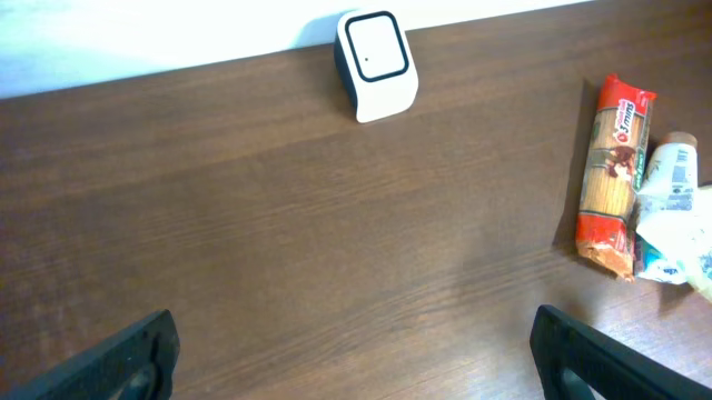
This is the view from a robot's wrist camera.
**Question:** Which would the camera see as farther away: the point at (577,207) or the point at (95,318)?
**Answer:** The point at (577,207) is more distant.

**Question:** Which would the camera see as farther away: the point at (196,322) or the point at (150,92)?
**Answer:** The point at (150,92) is more distant.

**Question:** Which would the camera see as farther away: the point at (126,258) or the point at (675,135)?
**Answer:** The point at (675,135) is more distant.

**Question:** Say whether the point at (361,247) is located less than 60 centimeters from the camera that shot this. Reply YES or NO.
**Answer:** YES.

